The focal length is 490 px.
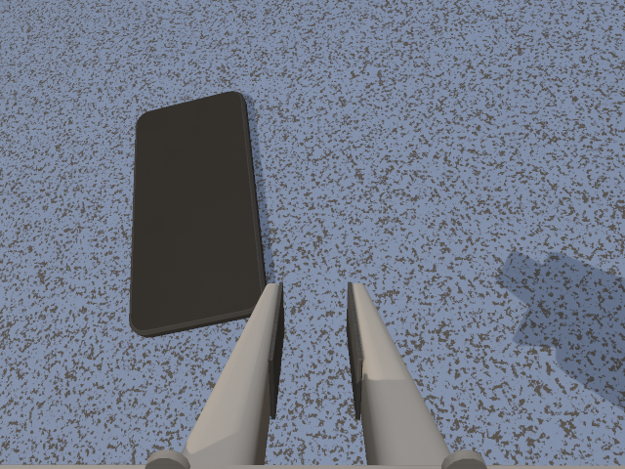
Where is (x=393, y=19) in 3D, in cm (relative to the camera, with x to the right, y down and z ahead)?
(5.3, -14.2, 32.2)

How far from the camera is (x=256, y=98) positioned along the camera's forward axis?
31.1 centimetres

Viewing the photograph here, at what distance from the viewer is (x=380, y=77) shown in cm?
30.1

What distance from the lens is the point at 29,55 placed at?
1.225 ft

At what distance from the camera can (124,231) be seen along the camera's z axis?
28.3cm

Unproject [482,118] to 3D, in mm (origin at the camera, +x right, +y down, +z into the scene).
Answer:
(96, -65, 274)

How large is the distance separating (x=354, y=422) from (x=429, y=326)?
0.055 meters

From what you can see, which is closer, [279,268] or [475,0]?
[279,268]

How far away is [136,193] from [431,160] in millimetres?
169

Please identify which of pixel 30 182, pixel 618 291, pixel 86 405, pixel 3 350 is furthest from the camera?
pixel 30 182

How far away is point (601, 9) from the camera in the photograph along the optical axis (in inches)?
11.58

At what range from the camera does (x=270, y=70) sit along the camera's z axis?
32.0 centimetres

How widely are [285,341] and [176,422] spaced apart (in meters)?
0.063

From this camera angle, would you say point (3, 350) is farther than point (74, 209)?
No

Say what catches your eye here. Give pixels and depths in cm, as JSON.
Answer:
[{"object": "phone", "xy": [194, 218], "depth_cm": 26.8}]

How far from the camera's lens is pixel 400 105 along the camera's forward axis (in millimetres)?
288

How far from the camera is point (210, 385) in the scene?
233 millimetres

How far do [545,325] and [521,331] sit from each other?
11 mm
